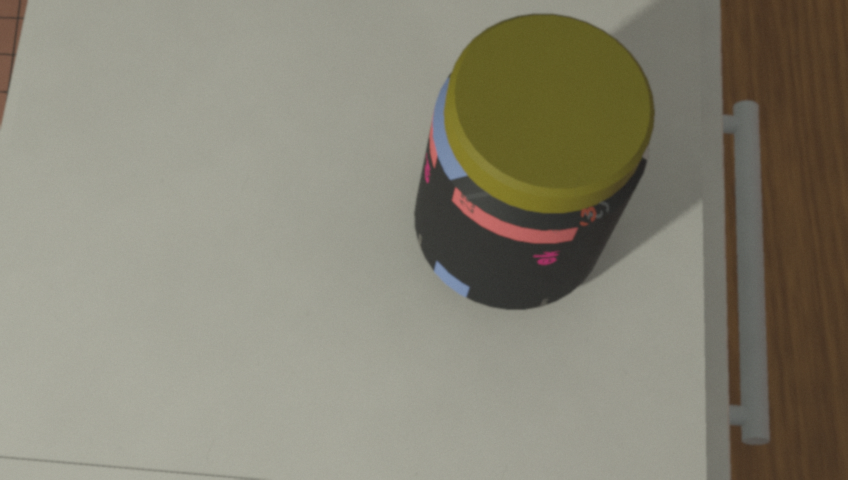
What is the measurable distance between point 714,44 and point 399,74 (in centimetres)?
13.1

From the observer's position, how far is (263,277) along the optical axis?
19.50 inches

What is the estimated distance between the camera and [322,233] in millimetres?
504

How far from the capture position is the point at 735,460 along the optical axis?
156.6cm

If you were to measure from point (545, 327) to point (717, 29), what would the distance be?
6.12 inches

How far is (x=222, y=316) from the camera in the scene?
488mm

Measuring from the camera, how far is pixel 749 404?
0.569 meters

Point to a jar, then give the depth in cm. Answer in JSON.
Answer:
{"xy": [531, 159], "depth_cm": 41.6}

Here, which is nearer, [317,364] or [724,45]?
[317,364]

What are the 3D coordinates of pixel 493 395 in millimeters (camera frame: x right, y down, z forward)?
(24, 54, 486)

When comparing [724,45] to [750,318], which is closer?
[750,318]

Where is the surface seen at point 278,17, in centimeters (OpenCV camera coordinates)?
(-5.6, -8.6, 53.8)

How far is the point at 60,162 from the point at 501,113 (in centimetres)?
17.7

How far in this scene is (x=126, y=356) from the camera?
47.9 centimetres

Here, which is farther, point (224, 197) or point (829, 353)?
point (829, 353)

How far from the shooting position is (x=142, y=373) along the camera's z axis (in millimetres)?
477

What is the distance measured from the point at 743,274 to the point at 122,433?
10.69 inches

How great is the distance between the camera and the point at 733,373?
5.271ft
